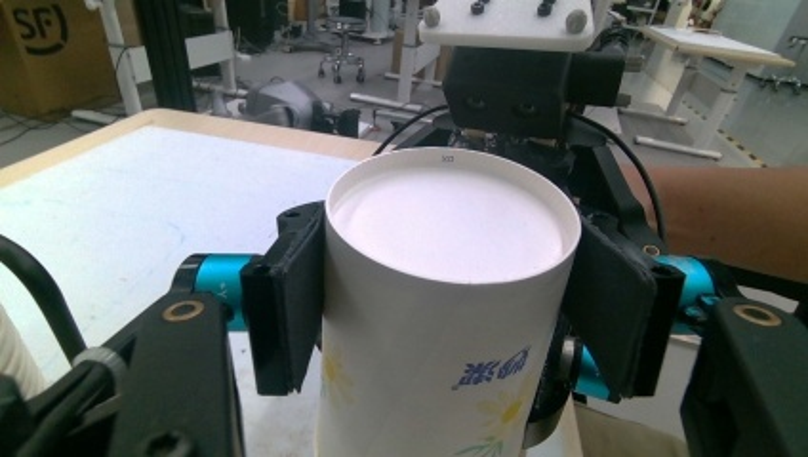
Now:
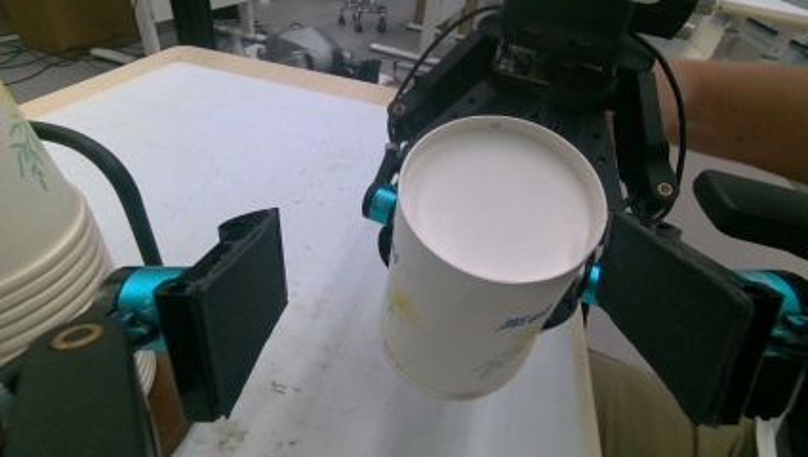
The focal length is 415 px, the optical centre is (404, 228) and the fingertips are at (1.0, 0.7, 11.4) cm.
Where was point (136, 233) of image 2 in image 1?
[58, 335]
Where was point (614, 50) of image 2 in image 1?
[564, 126]
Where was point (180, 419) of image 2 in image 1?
out of view
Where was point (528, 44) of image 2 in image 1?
[477, 125]
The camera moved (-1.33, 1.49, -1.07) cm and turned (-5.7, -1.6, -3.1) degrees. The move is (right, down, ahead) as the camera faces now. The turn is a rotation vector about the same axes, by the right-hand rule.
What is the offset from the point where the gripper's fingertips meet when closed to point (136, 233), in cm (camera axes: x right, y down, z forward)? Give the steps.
In image 1: (58, 335)
Lens distortion: small
Corrected for the turn = (58, 335) rotated by (5.7, 1.6, 3.1) degrees = (79, 272)
Disparity in x = 79 - 136 = -57 px
Pixels from centre = 79 - 404 = -325 px
Depth = (focal length * move right - pixels from centre * move ahead) / disparity = (415 * (-1.33) - (-325) * (-1.07)) / (-57) = (-551.95 - 347.75) / (-57) = -899.7 / (-57) = 15.8 cm
Right of the camera = (x - centre x) * depth / focal length = (136 - 404) * 15.8 / 415 = -10.2 cm
Down from the camera = (y - centre y) * depth / focal length = (233 - 228) * 15.8 / 415 = 0.2 cm
Offset = (right, down, depth) - fingertips = (-10.2, 0.2, 15.8) - (1.0, 0.7, 11.4) = (-11.2, -0.5, 4.4) cm
Between the fingers? no
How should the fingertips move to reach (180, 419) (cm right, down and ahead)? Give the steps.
In image 1: out of view, so can't triangulate
Depth ~ 19.1 cm
Right of the camera = (x - centre x) * depth / focal length = (180 - 404) * 19.1 / 415 = -10.3 cm
Down from the camera = (y - centre y) * depth / focal length = (419 - 228) * 19.1 / 415 = 8.8 cm
Offset = (right, down, depth) - fingertips = (-10.3, 8.8, 19.1) - (1.0, 0.7, 11.4) = (-11.3, 8.1, 7.7) cm
Between the fingers? no
